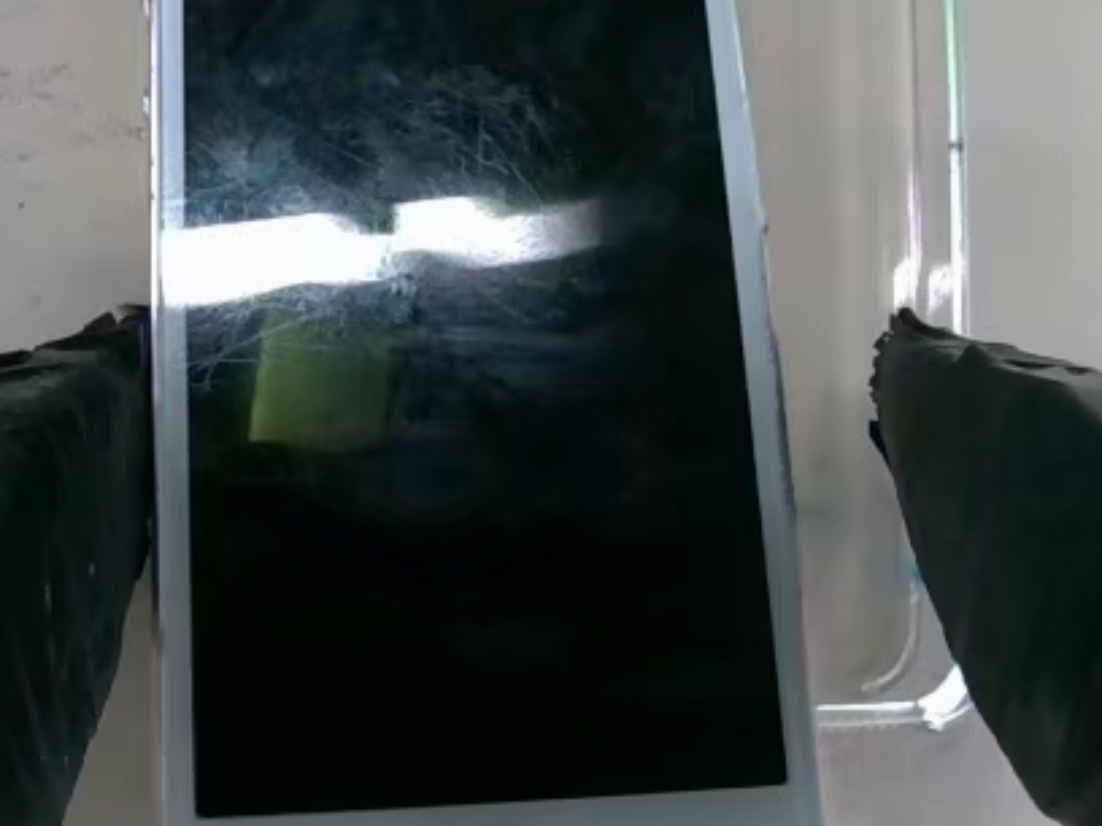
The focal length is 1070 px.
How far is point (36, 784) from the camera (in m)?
0.069
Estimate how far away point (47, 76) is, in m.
0.105
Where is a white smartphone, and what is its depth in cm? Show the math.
Location: (474, 336)
Endpoints: (156, 324), (769, 314)
Span in the image = √((769 - 156)² + (324 - 314)²) = 613 px
Actual span ≈ 5.3 cm
Distance = focal length · actual span / span in the image = 1070 · 5.3 / 613 = 9.3 cm
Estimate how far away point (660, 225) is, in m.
0.095
